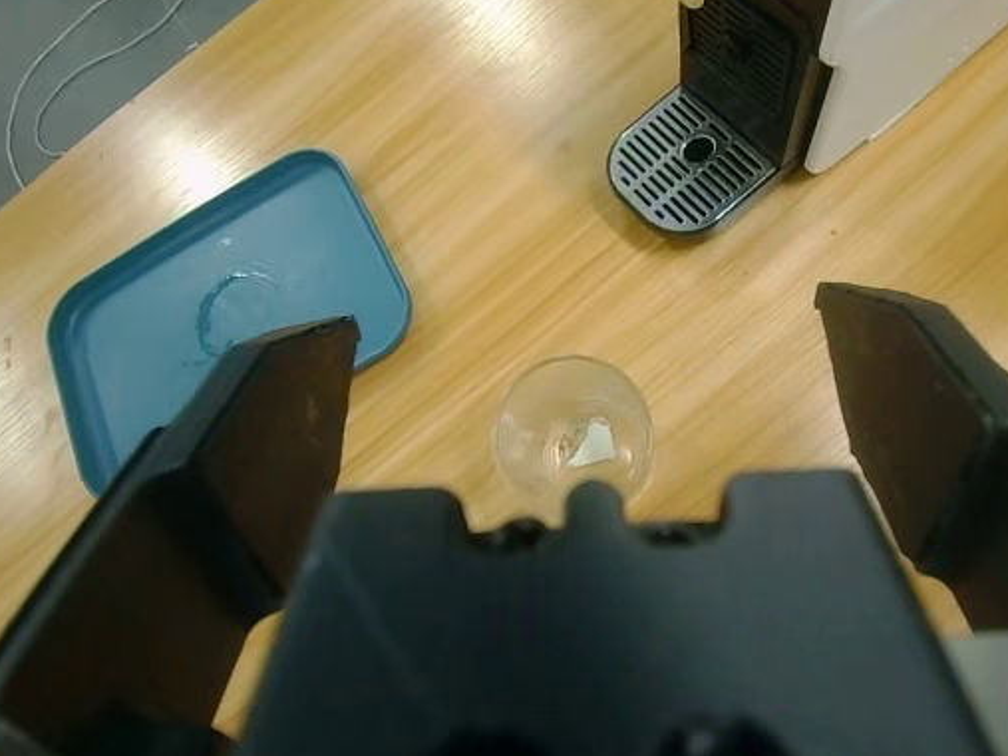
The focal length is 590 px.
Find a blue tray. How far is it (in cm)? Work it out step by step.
Pixel: (287, 251)
Edge pixels: (60, 394), (378, 235)
Size in pixels = √((378 - 60)² + (394 - 235)²) = 356 px
Real size ≈ 23.9 cm
Distance from the camera = focal length × real size / size in pixels = 590 × 23.9 / 356 = 39.6 cm
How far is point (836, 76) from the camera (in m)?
0.270
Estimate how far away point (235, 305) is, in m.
0.398
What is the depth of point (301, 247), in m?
0.402
